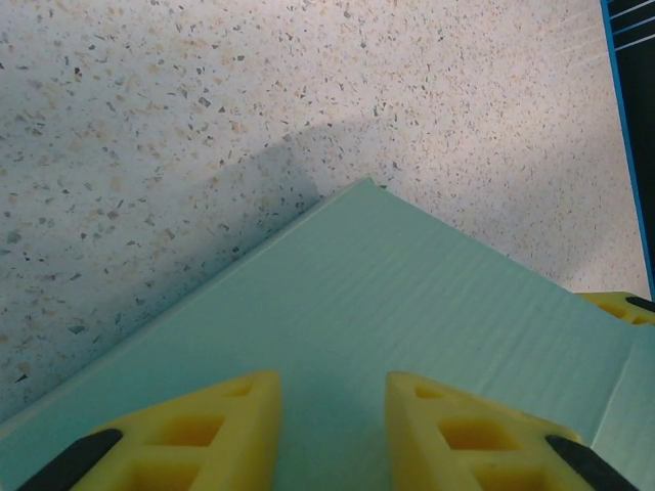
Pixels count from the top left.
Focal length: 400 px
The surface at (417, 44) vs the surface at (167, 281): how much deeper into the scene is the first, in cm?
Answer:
9.3 centimeters.
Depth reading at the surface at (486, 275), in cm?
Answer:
13.0 centimeters.
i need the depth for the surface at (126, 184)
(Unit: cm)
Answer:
14.4 centimeters.
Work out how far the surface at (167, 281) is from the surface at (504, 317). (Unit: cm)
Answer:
11.9 centimeters.
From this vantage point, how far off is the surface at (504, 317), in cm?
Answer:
11.9 centimeters.
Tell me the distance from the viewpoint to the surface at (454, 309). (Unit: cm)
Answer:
12.4 centimeters.
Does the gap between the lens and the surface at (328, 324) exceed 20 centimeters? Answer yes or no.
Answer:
No.
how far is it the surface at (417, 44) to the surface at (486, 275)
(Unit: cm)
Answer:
17.7 centimeters.
